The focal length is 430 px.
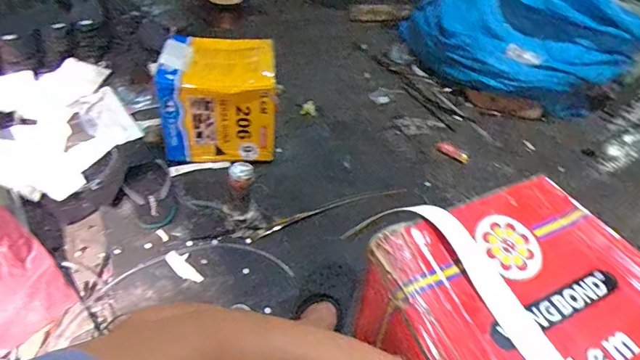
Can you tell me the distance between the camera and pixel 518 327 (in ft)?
1.204

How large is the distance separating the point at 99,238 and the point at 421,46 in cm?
114.5

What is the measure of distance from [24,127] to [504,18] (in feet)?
4.259

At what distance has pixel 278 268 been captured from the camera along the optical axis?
87.5 cm

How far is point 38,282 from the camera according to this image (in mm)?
769

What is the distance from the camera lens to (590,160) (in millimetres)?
1210

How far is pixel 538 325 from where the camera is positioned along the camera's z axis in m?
0.369

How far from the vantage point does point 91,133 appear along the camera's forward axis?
1.059 meters

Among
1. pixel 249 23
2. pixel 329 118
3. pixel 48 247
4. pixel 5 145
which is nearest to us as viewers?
pixel 48 247

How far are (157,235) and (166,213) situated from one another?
0.177 ft

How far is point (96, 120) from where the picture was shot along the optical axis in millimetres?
1106

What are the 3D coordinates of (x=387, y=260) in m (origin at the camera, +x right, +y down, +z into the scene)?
(0.062, 0.074, 0.391)

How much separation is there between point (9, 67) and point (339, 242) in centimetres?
96.4

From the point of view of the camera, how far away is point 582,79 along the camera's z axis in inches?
48.95

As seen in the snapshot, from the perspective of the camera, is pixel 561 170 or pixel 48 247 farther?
pixel 561 170

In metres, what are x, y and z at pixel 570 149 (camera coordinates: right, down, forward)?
(0.726, -0.089, 1.230)

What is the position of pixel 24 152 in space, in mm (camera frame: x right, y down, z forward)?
(-659, -62, 948)

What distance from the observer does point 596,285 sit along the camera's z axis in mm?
394

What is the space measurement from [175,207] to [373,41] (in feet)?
3.289

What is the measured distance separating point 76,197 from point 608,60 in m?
1.416

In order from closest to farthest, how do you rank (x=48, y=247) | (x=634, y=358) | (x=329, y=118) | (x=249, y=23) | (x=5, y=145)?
(x=634, y=358)
(x=48, y=247)
(x=5, y=145)
(x=329, y=118)
(x=249, y=23)

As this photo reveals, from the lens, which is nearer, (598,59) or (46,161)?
(46,161)

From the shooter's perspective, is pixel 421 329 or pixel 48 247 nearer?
pixel 421 329
